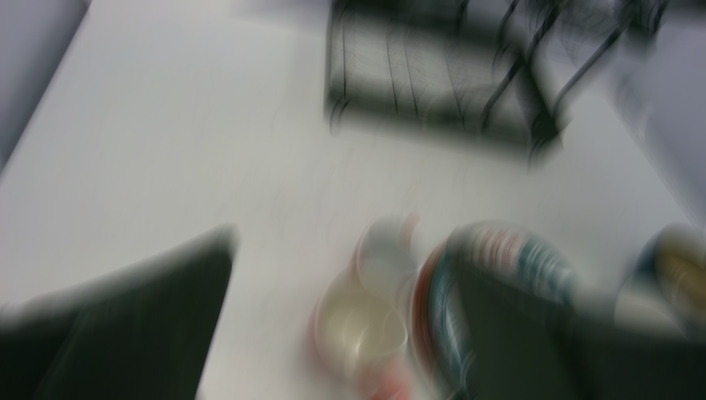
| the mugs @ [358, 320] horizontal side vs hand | right |
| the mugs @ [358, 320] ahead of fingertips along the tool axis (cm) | 6.6 |
